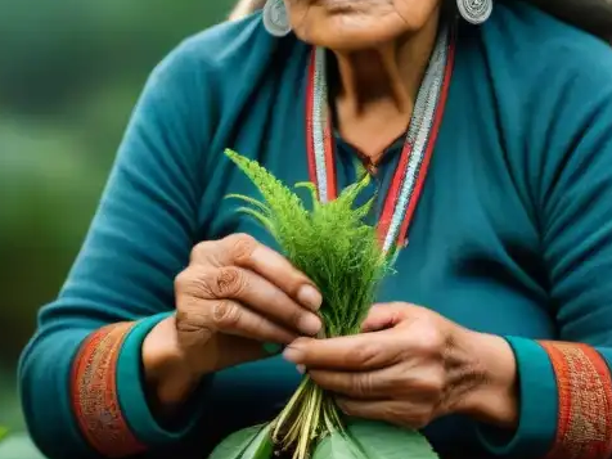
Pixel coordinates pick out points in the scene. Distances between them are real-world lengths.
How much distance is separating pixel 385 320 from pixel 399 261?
0.95 ft

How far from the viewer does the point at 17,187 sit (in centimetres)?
656

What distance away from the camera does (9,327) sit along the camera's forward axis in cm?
618

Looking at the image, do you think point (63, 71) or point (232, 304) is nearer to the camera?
point (232, 304)

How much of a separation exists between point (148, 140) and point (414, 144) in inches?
17.7

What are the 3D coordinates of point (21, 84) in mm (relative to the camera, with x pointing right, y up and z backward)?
(-1589, 809, -8609)

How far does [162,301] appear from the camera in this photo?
8.44 feet

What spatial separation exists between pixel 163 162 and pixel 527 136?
600 millimetres

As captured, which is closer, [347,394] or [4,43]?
[347,394]

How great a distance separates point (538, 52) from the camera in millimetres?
2542

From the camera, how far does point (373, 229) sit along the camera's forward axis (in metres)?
2.24

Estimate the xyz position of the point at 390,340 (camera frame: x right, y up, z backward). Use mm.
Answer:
(116, -152, -2152)

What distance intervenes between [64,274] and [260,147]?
12.7 feet

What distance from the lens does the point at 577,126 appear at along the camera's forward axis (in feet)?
8.07

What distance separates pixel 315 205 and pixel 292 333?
190mm

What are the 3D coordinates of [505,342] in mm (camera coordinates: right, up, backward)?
(289, -163, -2270)

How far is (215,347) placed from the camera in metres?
2.26

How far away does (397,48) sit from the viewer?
2.56 meters

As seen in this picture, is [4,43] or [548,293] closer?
[548,293]

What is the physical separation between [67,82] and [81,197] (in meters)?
2.00

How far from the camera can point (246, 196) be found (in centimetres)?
245
